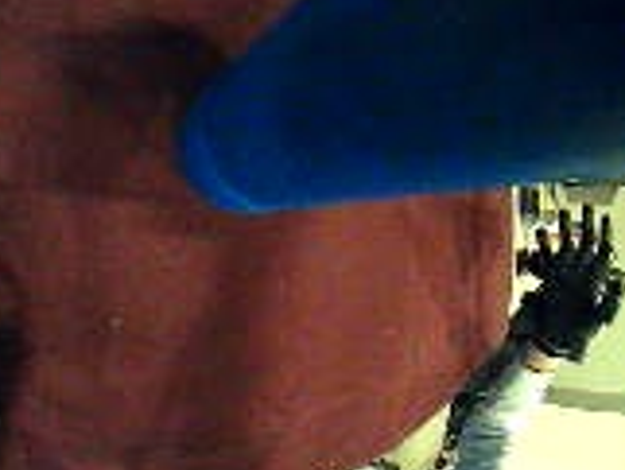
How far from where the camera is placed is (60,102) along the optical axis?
0.132 meters

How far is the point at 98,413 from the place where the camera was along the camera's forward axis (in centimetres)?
14.1

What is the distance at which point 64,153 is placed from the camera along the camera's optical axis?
0.136 metres

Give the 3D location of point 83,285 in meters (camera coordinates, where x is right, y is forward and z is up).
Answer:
(-0.130, 0.144, -0.031)

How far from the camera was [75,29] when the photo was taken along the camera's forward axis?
0.133 m

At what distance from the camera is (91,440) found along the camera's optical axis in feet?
0.442

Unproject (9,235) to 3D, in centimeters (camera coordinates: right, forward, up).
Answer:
(-16.4, 11.5, -0.3)

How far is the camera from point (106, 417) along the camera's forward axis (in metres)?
0.144

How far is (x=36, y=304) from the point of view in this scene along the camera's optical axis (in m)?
0.124

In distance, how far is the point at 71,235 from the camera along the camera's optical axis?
140 mm

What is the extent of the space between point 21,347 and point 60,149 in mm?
118

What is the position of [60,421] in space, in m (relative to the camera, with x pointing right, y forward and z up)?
(-0.147, 0.124, -0.116)

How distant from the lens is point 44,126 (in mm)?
127
